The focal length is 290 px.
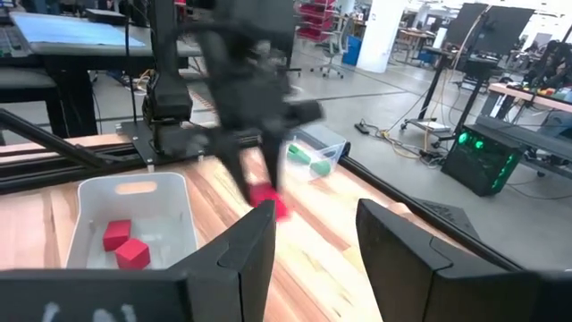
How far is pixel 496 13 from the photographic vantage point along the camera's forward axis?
8.762ft

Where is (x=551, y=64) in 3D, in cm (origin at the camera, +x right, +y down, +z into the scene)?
(206.0, -76.5, 225.5)

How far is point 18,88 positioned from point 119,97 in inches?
100.40

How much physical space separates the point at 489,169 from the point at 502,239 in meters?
0.676

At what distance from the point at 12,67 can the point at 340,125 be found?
3010 millimetres

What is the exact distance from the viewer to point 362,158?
9.107ft

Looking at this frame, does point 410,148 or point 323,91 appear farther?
point 323,91

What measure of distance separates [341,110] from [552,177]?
2.422 metres

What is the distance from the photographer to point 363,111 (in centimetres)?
407.7

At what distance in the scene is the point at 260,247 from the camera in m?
0.075

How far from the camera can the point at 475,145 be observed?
2.514 meters

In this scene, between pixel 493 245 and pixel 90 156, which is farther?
pixel 493 245

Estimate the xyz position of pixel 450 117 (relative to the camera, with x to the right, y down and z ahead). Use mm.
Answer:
(2078, -575, 3720)

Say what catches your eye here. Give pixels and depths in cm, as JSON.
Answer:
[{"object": "tray", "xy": [88, 191], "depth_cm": 40.0}]

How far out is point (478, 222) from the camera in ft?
6.870

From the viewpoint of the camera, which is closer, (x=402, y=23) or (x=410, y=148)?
(x=410, y=148)

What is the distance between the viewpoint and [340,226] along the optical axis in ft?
1.752

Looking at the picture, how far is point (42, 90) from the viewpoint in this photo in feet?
2.496
